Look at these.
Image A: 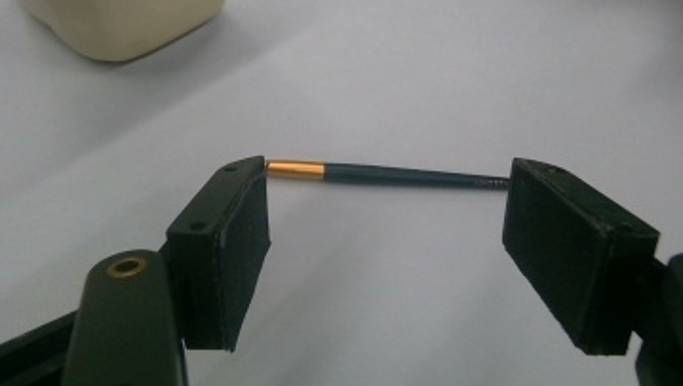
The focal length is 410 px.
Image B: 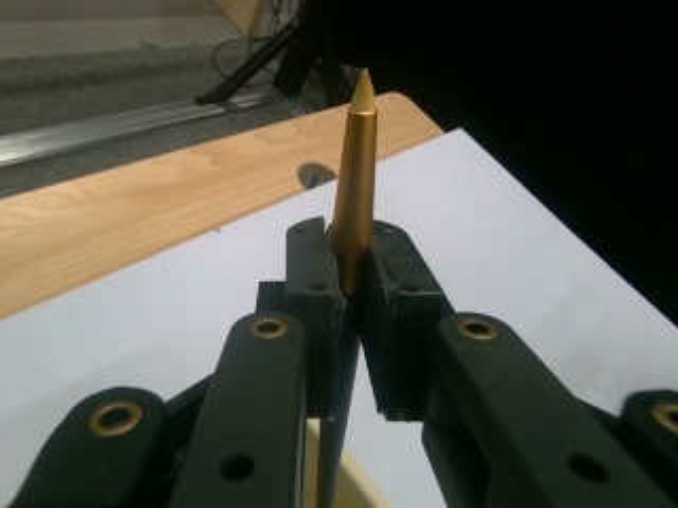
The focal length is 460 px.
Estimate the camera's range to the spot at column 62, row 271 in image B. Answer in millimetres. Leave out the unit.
309
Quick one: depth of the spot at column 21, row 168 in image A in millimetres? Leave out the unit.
161
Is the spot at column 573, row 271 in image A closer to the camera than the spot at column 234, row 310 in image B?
yes
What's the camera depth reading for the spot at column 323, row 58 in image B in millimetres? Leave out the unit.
1552
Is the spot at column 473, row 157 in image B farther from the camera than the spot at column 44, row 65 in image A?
yes
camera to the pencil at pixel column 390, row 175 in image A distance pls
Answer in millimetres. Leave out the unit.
189
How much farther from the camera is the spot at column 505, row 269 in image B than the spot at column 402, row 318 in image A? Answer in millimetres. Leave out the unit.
332
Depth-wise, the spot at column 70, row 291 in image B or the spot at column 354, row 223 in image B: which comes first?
spot at column 354, row 223 in image B
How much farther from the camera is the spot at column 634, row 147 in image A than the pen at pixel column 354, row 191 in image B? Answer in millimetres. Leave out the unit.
146
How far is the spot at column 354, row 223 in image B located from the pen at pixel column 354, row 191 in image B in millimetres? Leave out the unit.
7
